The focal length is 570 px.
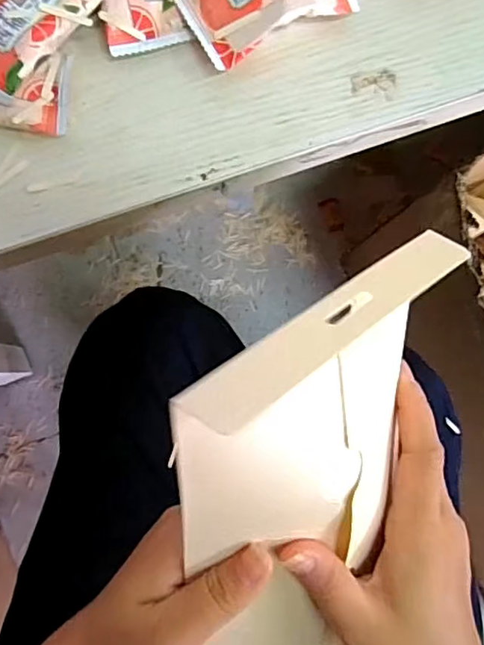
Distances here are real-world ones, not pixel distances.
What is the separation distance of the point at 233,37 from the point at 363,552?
233 mm

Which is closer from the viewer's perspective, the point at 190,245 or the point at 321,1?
the point at 321,1

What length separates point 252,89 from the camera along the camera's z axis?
25.4cm

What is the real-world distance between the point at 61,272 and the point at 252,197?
0.356 meters

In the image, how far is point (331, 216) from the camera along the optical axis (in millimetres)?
975

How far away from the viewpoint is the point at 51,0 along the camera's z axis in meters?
0.225

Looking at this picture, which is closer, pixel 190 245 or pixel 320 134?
pixel 320 134

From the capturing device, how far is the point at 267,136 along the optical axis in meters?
0.253

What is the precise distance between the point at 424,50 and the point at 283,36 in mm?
67

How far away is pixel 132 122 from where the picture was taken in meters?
0.247

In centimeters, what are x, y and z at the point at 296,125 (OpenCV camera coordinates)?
(2.4, -8.9, 25.5)

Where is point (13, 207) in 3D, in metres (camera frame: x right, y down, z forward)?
(-0.097, -0.049, 0.236)

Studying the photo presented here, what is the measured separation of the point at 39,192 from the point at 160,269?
2.370ft

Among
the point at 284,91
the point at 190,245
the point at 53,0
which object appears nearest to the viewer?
the point at 53,0

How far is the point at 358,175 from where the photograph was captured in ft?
3.373

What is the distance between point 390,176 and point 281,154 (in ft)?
2.762

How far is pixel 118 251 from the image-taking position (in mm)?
955

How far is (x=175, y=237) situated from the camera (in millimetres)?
969

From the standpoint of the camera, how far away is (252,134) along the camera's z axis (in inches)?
9.94

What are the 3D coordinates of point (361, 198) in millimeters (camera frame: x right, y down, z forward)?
(207, -217, 989)

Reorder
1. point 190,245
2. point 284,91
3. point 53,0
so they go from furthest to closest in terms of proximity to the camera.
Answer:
point 190,245 > point 284,91 > point 53,0

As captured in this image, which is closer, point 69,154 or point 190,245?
point 69,154

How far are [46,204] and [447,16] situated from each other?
20.7 centimetres
